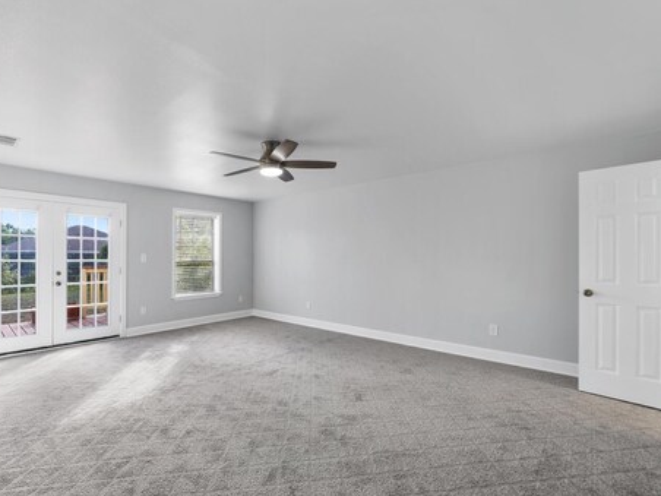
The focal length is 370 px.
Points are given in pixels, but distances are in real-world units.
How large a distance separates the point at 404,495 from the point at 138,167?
453 cm

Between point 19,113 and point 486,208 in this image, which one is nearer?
point 19,113

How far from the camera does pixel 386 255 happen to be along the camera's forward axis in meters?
5.78

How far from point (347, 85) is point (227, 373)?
3.06 m

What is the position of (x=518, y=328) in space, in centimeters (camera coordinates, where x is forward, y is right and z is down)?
(467, 215, 96)

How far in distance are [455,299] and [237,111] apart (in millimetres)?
3651

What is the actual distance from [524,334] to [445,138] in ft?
8.07

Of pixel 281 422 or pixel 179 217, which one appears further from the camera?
pixel 179 217

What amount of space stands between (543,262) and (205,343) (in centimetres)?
442

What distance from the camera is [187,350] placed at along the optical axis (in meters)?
4.78

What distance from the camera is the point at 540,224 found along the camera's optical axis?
4.57m

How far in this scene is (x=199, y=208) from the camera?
21.7ft

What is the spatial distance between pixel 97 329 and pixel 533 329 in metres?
5.82

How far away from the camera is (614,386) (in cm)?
368

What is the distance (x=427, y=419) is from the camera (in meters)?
3.04

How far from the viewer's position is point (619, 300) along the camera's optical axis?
372cm

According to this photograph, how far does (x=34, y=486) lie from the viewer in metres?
1.84

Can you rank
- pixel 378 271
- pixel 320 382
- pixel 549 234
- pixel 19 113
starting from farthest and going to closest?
pixel 378 271, pixel 549 234, pixel 320 382, pixel 19 113

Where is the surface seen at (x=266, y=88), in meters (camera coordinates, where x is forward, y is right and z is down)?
(2.61, -0.47, -1.12)

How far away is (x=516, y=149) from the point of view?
14.7 ft

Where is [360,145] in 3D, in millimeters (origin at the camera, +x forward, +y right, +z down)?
(4094, 283, -1086)

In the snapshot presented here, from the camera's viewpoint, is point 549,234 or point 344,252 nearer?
point 549,234

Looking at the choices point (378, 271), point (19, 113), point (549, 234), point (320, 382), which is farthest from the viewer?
point (378, 271)
